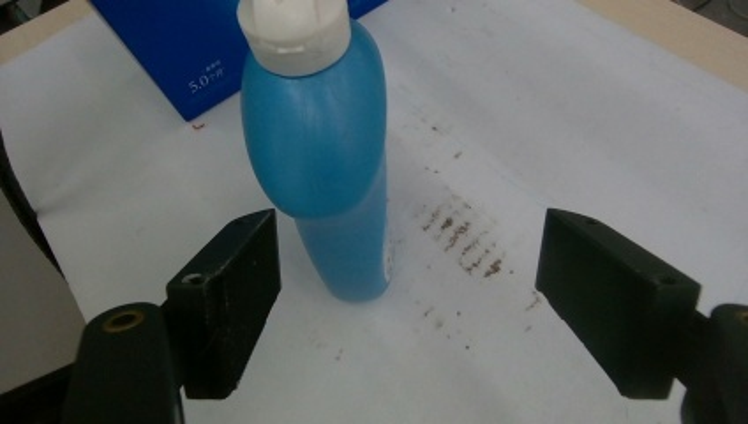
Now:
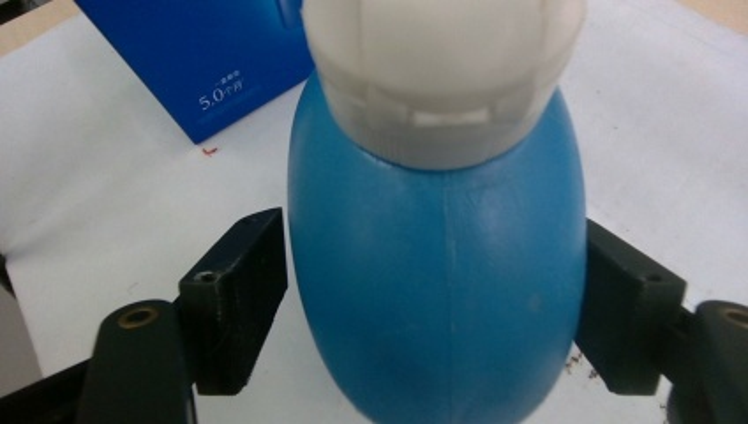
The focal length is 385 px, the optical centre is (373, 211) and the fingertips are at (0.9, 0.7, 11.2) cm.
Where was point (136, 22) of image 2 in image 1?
[141, 21]
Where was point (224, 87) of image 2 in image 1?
[209, 74]
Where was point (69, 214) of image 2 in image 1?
[86, 179]
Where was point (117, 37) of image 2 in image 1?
[127, 33]
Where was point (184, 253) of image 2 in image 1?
[182, 205]
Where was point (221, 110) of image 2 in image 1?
[206, 93]
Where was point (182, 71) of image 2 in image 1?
[175, 60]
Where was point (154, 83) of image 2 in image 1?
[154, 70]
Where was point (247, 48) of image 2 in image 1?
[225, 41]
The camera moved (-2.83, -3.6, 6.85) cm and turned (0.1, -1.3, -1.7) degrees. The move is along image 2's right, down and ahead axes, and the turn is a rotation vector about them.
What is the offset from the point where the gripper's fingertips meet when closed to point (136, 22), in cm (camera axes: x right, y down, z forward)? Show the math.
In image 1: (141, 21)
Lens distortion: small, but there's too little parallax to triangulate reliably
Depth by eye: about 19.4 cm
Right of the camera: about -12.1 cm
Down from the camera: about -9.7 cm
From the fingertips = (right, down, depth) - fingertips = (-12.1, -9.7, 19.4) - (0.9, 0.7, 11.2) = (-13.0, -10.4, 8.2) cm
Between the fingers? no
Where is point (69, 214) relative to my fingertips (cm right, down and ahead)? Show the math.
In image 1: (86, 179)
Lens distortion: small
Corrected for the turn = (86, 179) rotated by (-0.1, 1.3, 1.7) degrees = (100, 172)
Disparity in y = 172 - 214 = -42 px
Pixels from centre = 172 - 211 = -39 px
Depth = (focal length * move down - pixels from centre * move ahead) / disparity = (385 * (-3.6) - (-39) * 6.85) / (-42) = (-1386 - (-267.15)) / (-42) = -1118.85 / (-42) = 26.6 cm
Right of the camera: about -21.2 cm
Down from the camera: about 0.2 cm
From the fingertips = (right, down, depth) - fingertips = (-21.2, 0.2, 26.6) - (0.9, 0.7, 11.2) = (-22.1, -0.5, 15.4) cm
Between the fingers? no
